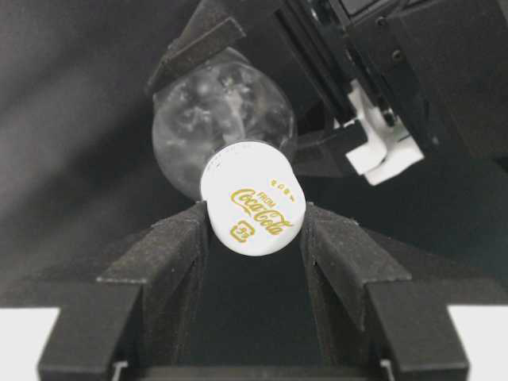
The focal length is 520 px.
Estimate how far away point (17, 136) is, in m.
0.340
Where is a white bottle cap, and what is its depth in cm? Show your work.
Location: (254, 207)
Edge pixels: (235, 143), (271, 253)
Size in pixels = sqrt((271 - 235)^2 + (253 - 143)^2) = 116 px
Real size: about 4.1 cm
Depth = focal length * real size / size in pixels = 520 * 4.1 / 116 = 18.4 cm
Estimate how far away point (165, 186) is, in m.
0.371
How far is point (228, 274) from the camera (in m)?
0.407
